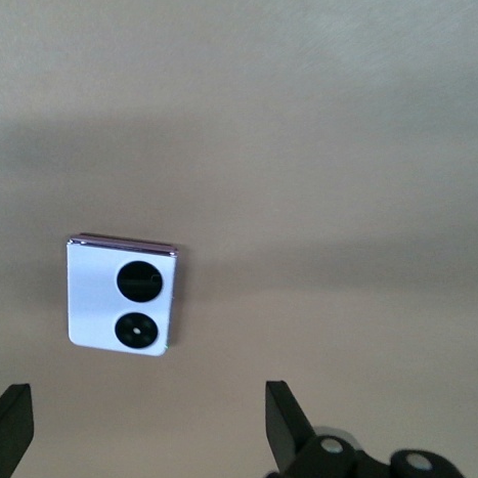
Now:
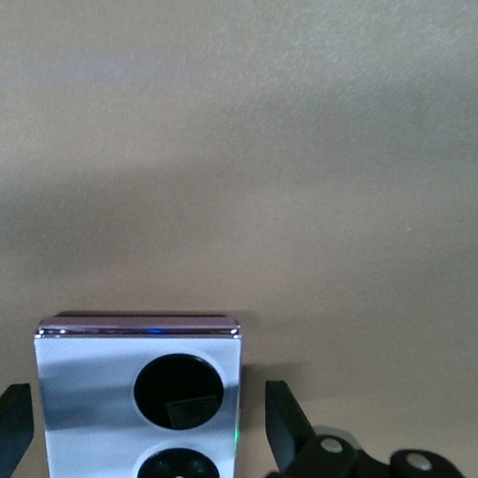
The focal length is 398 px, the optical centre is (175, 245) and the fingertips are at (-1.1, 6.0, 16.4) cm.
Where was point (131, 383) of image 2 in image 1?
[115, 275]
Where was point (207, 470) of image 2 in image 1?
[151, 326]
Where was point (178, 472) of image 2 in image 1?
[136, 326]
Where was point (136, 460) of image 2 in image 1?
[115, 316]
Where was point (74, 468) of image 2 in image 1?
[81, 315]
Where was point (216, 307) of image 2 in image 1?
[167, 240]
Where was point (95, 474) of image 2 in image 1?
[93, 320]
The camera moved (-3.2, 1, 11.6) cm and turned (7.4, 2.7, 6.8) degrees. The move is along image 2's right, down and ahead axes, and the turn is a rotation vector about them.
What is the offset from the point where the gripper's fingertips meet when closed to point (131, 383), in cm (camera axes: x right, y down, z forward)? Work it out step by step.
Match in image 1: (115, 275)
Lens distortion: small
Without the rotation = (115, 275) rotated by (-7.4, -2.7, -6.8) degrees = (102, 336)
Parallax in y = 336 - 383 = -47 px
Pixels from centre = 336 - 245 = 91 px
Depth = (focal length * move down - pixels from centre * move ahead) / parallax = (398 * 1 - 91 * 11.6) / (-47) = (398 - 1055.6) / (-47) = -657.6 / (-47) = 14.0 cm
Right of the camera = (x - centre x) * depth / focal length = (131 - 175) * 14.0 / 398 = -1.5 cm
Down from the camera = (y - centre y) * depth / focal length = (383 - 245) * 14.0 / 398 = 4.9 cm
Offset = (right, down, depth) - fingertips = (-1.5, 4.9, 14.0) - (-1.1, 6.0, 16.4) = (-0.4, -1.1, -2.4) cm
Is that point where the fingertips would close? maybe
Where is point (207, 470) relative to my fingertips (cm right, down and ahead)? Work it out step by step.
Match in image 1: (151, 326)
Lens distortion: small
Without the rotation = (151, 326) rotated by (-7.4, -2.7, -6.8) degrees = (144, 385)
Parallax in y = 385 - 470 = -85 px
Pixels from centre = 385 - 245 = 140 px
Depth = (focal length * move down - pixels from centre * move ahead) / parallax = (398 * 1 - 140 * 11.6) / (-85) = (398 - 1624) / (-85) = -1226 / (-85) = 14.4 cm
Right of the camera = (x - centre x) * depth / focal length = (207 - 175) * 14.4 / 398 = 1.2 cm
Down from the camera = (y - centre y) * depth / focal length = (470 - 245) * 14.4 / 398 = 8.1 cm
Offset = (right, down, depth) - fingertips = (1.2, 8.1, 14.4) - (-1.1, 6.0, 16.4) = (2.3, 2.1, -2.0) cm
Is that point where the fingertips would close? no
